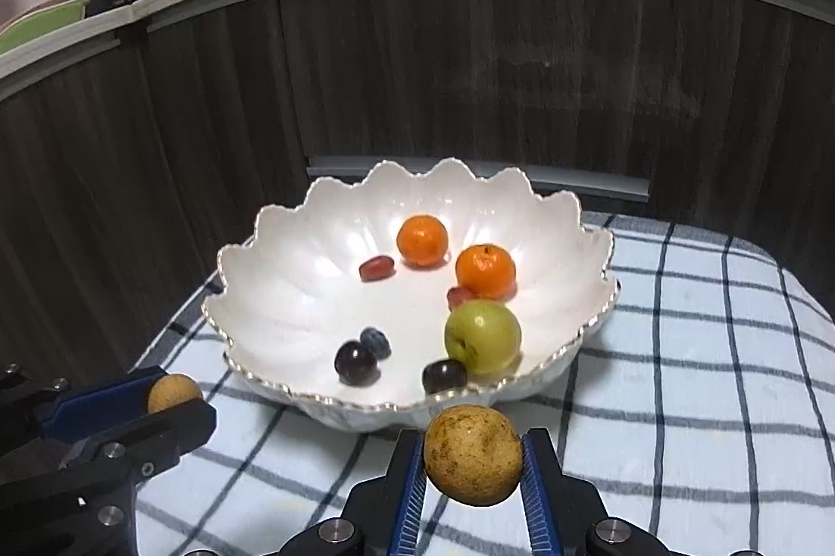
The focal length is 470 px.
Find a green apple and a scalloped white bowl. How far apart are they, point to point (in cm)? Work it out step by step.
Green apple: pixel (480, 330), depth ≈ 27.9 cm
Scalloped white bowl: pixel (295, 296), depth ≈ 36.0 cm
Difference in the image plane ≈ 15.0 cm
Depth difference = 36.0 - 27.9 = 8.1 cm
Total distance = √(difference in the image plane² + depth difference²) = √(15.0² + 8.1²) = 17.0 cm
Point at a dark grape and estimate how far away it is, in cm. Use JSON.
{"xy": [354, 361], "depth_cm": 28.9}
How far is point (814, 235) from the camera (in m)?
0.61
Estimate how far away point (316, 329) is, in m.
0.34
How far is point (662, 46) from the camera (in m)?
0.52
